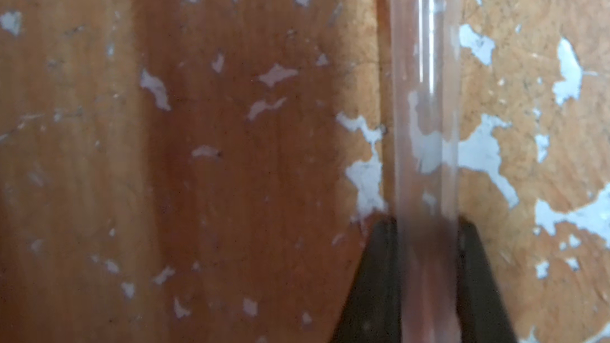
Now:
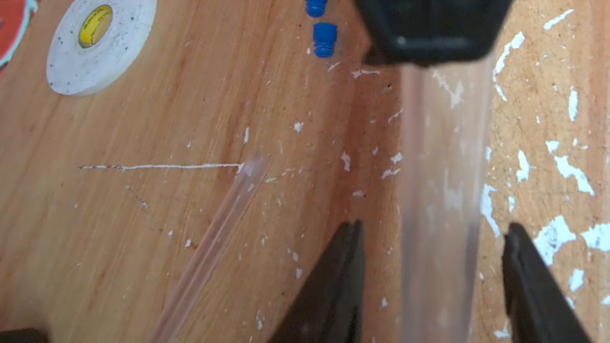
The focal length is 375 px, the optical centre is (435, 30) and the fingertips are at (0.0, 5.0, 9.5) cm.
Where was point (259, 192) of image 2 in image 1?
out of view
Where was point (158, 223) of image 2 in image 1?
out of view
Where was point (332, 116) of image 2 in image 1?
out of view
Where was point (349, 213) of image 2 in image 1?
[196, 188]
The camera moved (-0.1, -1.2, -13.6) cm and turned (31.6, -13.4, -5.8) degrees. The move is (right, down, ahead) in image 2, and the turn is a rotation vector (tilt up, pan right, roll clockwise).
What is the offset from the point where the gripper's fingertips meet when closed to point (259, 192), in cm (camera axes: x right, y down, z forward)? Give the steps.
In image 1: out of view, so can't triangulate
Depth by eye: about 24.1 cm
Right of the camera: about -11.3 cm
Down from the camera: about 9.7 cm
From the fingertips = (right, down, depth) - fingertips = (-11.3, 9.7, 24.1) - (0.0, 5.0, 9.5) = (-11.3, 4.7, 14.6) cm
Would the fingertips close on that exact spot? no
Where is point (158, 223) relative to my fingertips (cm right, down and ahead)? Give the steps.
In image 1: out of view, so can't triangulate
Depth by eye: about 26.0 cm
Right of the camera: about -19.3 cm
Down from the camera: about 12.6 cm
From the fingertips = (right, down, depth) - fingertips = (-19.3, 12.6, 26.0) - (0.0, 5.0, 9.5) = (-19.3, 7.6, 16.5) cm
Would the fingertips close on that exact spot? no
